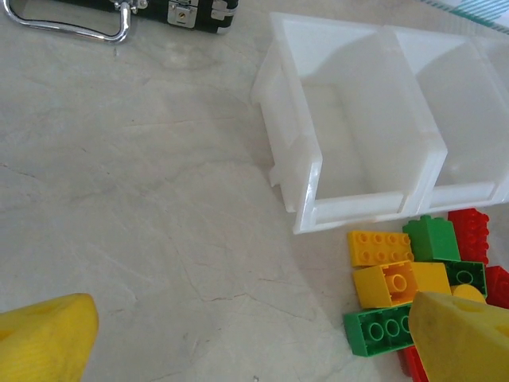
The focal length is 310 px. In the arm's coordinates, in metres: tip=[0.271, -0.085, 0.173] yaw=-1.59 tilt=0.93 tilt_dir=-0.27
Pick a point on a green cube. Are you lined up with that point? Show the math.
Green cube: pixel (464, 272)
Spot straight below the gripper: (184, 326)
Offset right in the image ≈ 0.253 m
Offset up in the image ≈ 0.046 m
Image right, in the arm's axes = (cos(yaw), sin(yaw)) = (cos(-1.59), sin(-1.59)) = (-0.019, -1.000)
Image up, in the arm's axes = (-sin(yaw), cos(yaw)) = (1.000, -0.019)
Move = offset right × image right + offset up × image up = 0.253 × (-0.019, -1.000) + 0.046 × (1.000, -0.019) = (0.041, -0.254) m
New position = tip + move = (0.271, -0.085) + (0.041, -0.254) = (0.312, -0.339) m
Length of the move = √(0.041² + (-0.254)²) = 0.257 m
Lined up (within 0.02 m)? 0.257 ≥ 0.02, so no
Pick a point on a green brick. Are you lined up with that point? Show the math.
Green brick: pixel (433, 243)
Spot straight below the gripper: (184, 326)
Offset right in the image ≈ 0.215 m
Offset up in the image ≈ 0.069 m
Image right, in the arm's axes = (cos(yaw), sin(yaw)) = (cos(-1.59), sin(-1.59)) = (-0.019, -1.000)
Image up, in the arm's axes = (-sin(yaw), cos(yaw)) = (1.000, -0.019)
Move = offset right × image right + offset up × image up = 0.215 × (-0.019, -1.000) + 0.069 × (1.000, -0.019) = (0.065, -0.216) m
New position = tip + move = (0.271, -0.085) + (0.065, -0.216) = (0.336, -0.301) m
Length of the move = √(0.065² + (-0.216)²) = 0.226 m
Lined up (within 0.02 m)? 0.226 ≥ 0.02, so no
